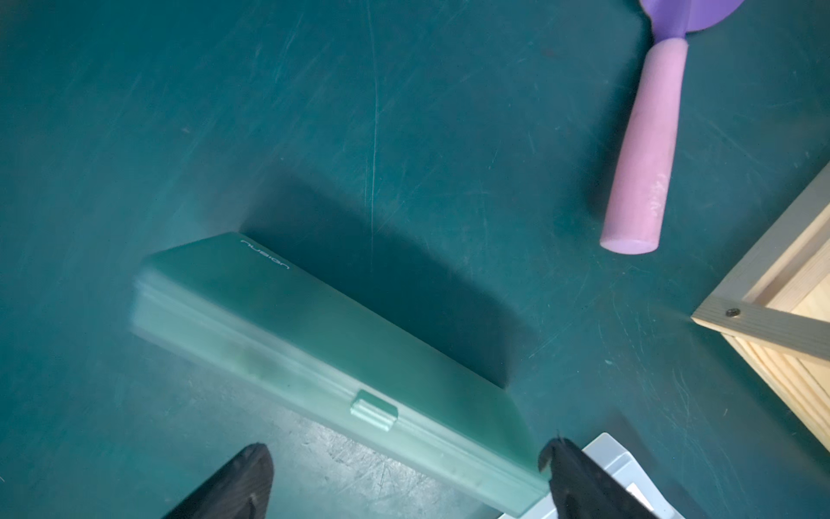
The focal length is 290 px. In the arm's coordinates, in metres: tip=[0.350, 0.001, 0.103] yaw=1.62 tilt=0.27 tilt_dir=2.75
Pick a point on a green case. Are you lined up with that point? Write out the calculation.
Green case: pixel (229, 305)
Going straight down, the gripper lands at: (402, 379)
Offset right in the image: about -0.062 m
Offset up in the image: about 0.036 m
Image right, in the arm's axes = (cos(yaw), sin(yaw)) = (cos(1.62), sin(1.62)) = (-0.049, 0.999)
Image up, in the arm's axes = (-sin(yaw), cos(yaw)) = (-0.999, -0.049)
Move = offset right * image right + offset up * image up = -0.062 * (-0.049, 0.999) + 0.036 * (-0.999, -0.049) = (-0.033, -0.064) m
Goal = tip + move = (0.350, 0.001) + (-0.033, -0.064) = (0.317, -0.063) m
Distance to move = sqrt((-0.033)^2 + (-0.064)^2) = 0.072 m
Lined up (within 0.02 m)? 0.072 >= 0.02, so no
